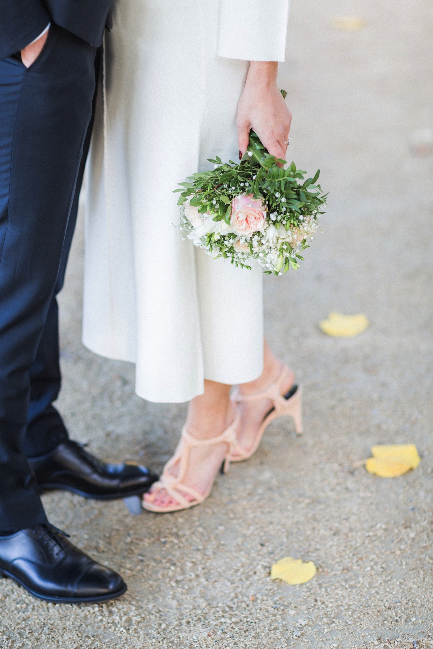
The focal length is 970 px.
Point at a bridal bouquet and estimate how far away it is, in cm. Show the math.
Position in the image: (252, 210)
Endpoints: (178, 202), (318, 217)
Apparent span = sqrt((318 - 178)^2 + (217 - 202)^2) = 141 px
Real span: about 21.3 cm
Depth = focal length * real span / apparent span = 970 * 21.3 / 141 = 146.5 cm
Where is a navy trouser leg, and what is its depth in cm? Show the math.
Position in the image: (48, 348)
Endpoints: (36, 455), (97, 52)
Apparent span = sqrt((97 - 36)^2 + (455 - 52)^2) = 408 px
Real span: about 73.7 cm
Depth = focal length * real span / apparent span = 970 * 73.7 / 408 = 175.2 cm
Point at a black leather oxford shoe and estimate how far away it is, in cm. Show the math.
Position in the image: (89, 473)
Endpoints: (28, 463), (152, 483)
Apparent span = sqrt((152 - 28)^2 + (483 - 463)^2) = 126 px
Real span: about 23.1 cm
Depth = focal length * real span / apparent span = 970 * 23.1 / 126 = 177.8 cm
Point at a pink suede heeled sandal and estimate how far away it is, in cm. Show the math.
Position in the image: (182, 470)
Endpoints: (154, 511), (237, 414)
Apparent span = sqrt((237 - 154)^2 + (511 - 414)^2) = 128 px
Real span: about 23.7 cm
Depth = focal length * real span / apparent span = 970 * 23.7 / 128 = 179.6 cm
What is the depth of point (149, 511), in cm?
179.4
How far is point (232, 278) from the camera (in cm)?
163.9
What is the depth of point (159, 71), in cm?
150.8
